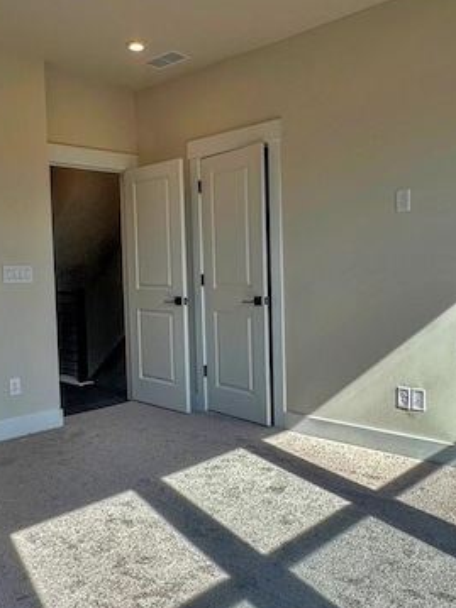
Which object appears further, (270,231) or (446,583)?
(270,231)

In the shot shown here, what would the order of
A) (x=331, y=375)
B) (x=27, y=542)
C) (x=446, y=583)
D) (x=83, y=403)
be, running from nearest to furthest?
(x=446, y=583)
(x=27, y=542)
(x=331, y=375)
(x=83, y=403)

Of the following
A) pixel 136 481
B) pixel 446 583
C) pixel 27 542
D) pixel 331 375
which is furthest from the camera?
pixel 331 375

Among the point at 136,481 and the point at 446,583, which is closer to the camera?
the point at 446,583

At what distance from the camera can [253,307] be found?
4.35 meters

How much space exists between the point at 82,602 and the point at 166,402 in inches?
113

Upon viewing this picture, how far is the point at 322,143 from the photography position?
3.84m

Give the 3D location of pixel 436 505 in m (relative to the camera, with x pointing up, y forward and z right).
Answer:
(-0.99, 2.85, 1.02)

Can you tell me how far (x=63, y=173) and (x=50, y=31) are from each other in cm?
222

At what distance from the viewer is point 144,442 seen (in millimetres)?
4005

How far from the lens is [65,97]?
4.64m

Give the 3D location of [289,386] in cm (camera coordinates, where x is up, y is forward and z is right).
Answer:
(-60, 419, 44)

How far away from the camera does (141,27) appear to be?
12.2 ft

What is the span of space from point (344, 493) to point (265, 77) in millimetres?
2895

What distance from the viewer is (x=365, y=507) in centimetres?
285

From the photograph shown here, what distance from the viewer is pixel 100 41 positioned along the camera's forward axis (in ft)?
12.9

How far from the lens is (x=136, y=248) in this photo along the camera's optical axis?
16.9ft

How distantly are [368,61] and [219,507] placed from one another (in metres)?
2.78

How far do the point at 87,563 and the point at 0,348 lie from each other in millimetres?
2186

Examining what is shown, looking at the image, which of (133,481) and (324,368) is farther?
(324,368)

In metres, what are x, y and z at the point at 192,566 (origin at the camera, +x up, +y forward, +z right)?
(-1.06, 2.33, -0.15)

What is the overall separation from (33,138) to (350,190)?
7.72 ft

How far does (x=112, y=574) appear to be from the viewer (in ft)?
7.51
